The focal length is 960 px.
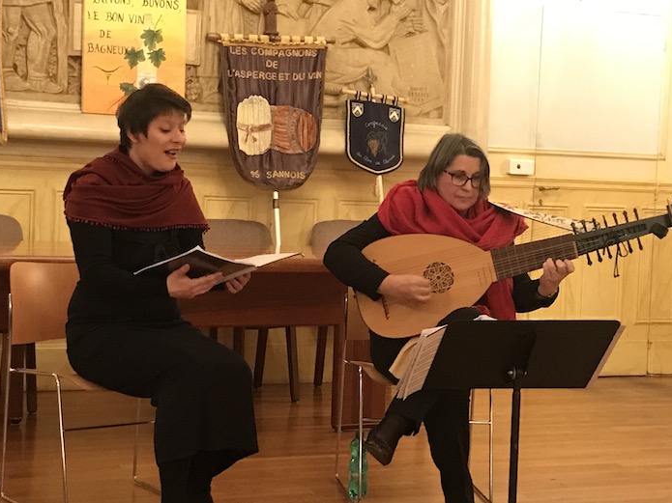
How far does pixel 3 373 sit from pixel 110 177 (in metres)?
1.87

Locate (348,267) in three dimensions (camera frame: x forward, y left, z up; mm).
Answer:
(2885, -38, -49)

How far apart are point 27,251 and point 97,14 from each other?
1.82 metres

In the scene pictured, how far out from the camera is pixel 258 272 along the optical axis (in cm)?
359

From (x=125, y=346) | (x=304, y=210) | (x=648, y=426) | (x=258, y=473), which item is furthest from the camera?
(x=304, y=210)

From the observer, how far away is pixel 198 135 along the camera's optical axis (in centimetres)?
495

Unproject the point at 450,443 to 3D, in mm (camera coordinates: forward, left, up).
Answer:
(2642, -314, -529)

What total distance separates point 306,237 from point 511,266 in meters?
2.60

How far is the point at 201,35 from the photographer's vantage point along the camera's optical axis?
5.04 metres

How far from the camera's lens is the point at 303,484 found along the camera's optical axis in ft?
10.6

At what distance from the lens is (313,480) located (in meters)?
3.28

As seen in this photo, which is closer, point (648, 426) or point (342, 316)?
point (342, 316)

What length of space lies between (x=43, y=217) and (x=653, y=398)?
3296 mm

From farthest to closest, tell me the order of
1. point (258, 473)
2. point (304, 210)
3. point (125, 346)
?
point (304, 210), point (258, 473), point (125, 346)

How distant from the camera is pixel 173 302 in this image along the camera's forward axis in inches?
104

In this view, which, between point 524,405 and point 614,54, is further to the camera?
point 614,54

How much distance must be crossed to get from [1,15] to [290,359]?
2.20 metres

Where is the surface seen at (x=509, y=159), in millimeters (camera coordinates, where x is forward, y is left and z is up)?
(5570, -1004, 533)

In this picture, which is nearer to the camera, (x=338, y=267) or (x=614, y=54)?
(x=338, y=267)

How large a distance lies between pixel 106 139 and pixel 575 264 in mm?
2775

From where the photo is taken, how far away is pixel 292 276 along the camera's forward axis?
367 centimetres

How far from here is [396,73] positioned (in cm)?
536

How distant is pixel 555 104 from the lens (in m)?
5.60
